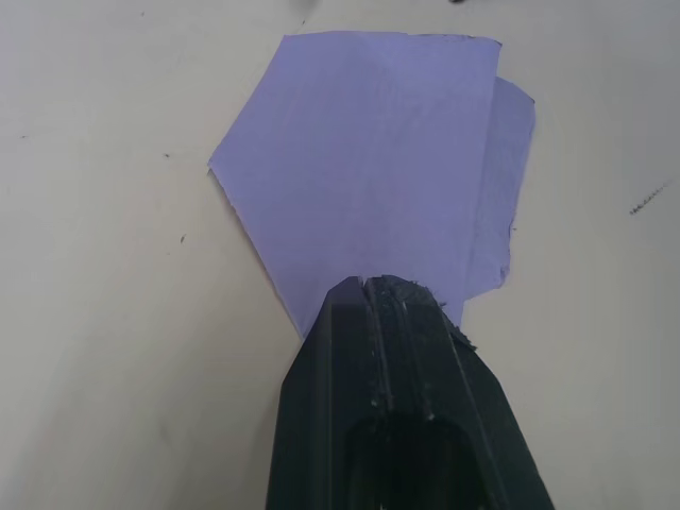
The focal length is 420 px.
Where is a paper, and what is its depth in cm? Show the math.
Pixel: (347, 165)
Endpoints: (221, 184), (480, 182)
Apparent span = sqrt((480 - 221)**2 + (184 - 182)**2) = 259 px
Physical span ~ 7.1 cm
Distance = focal length * physical span / apparent span = 420 * 7.1 / 259 = 11.5 cm
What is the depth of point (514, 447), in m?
0.056
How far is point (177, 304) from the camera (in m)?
0.098
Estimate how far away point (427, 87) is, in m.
0.127
